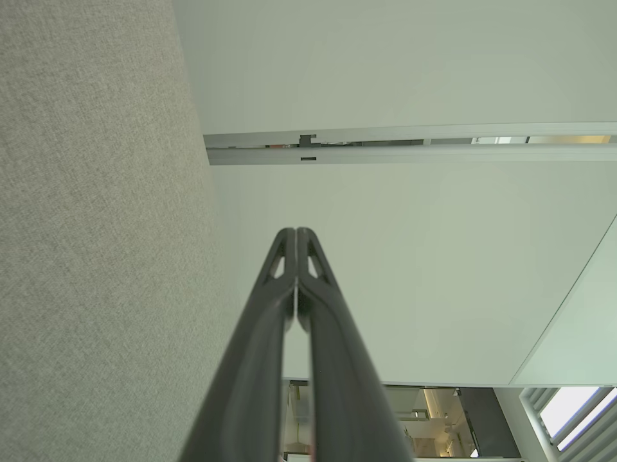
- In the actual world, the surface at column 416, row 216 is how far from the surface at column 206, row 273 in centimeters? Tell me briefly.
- Close to 59.9 centimetres.
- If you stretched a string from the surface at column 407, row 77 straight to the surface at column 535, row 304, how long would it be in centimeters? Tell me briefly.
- Close to 83.5 centimetres.
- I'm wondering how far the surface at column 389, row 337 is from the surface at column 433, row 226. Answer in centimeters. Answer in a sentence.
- I get 46.0 centimetres.
